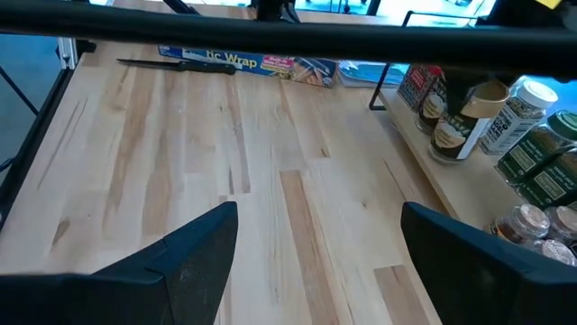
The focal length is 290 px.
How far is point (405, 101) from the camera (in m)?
0.51
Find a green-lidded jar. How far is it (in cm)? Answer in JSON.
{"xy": [550, 139], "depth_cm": 36.3}
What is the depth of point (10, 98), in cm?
43.7
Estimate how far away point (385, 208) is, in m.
0.41
